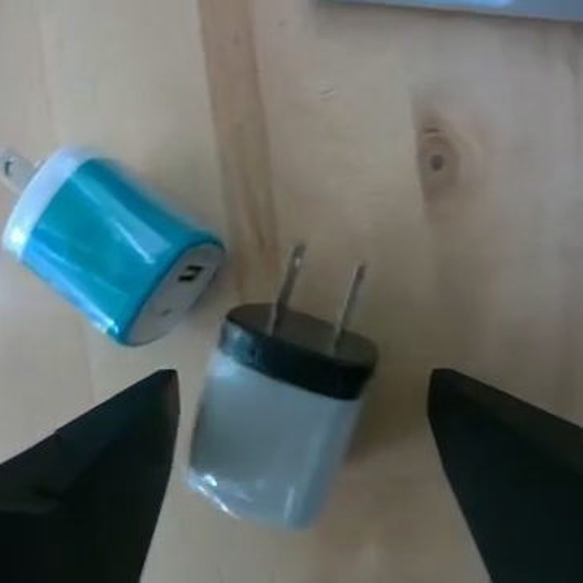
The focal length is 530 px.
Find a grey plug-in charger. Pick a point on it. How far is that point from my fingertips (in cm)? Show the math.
Where the fingertips would meet: pixel (309, 388), depth ≈ 11.0 cm
Grey plug-in charger: pixel (290, 363), depth ≈ 8.8 cm
Ahead = object depth - fingertip depth = 8.8 - 11.0 = -2.2 cm
Right of the fingertips ≈ -0.5 cm
Down from the fingertips ≈ -0.8 cm
Total distance = √(ahead² + right² + down²) = √((-2.2)² + (-0.5)² + (-0.8)²) = 2.4 cm
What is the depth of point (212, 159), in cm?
11.8
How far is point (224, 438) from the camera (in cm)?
9.2
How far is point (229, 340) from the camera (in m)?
0.092
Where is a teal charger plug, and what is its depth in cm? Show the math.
Position in the image: (123, 256)
Opposite edges: (53, 287), (134, 176)
Size in the image = √((134 - 53)² + (287 - 176)²) = 137 px
Real size ≈ 2.7 cm
Distance = focal length · real size / size in the image = 530 · 2.7 / 137 = 10.4 cm
